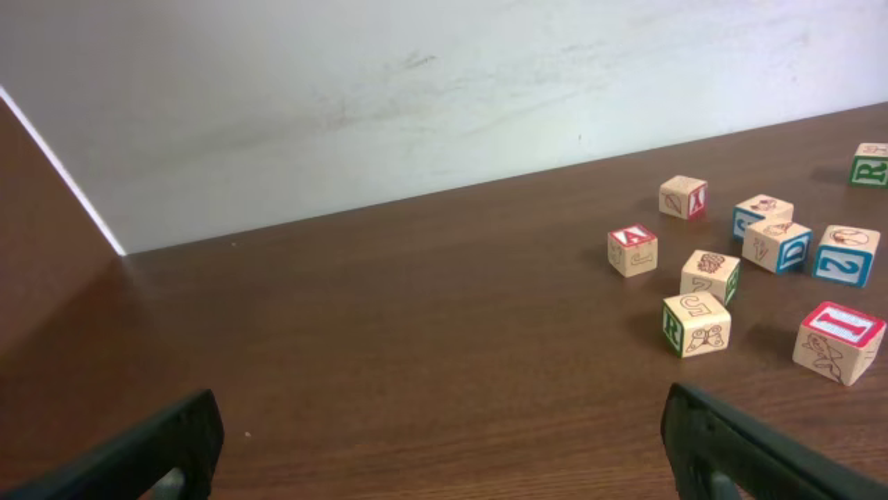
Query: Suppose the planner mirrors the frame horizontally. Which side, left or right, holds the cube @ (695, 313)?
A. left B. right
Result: A
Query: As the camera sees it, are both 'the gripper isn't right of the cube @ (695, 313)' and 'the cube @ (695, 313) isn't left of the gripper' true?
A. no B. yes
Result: B
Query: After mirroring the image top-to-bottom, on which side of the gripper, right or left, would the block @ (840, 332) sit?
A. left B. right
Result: B
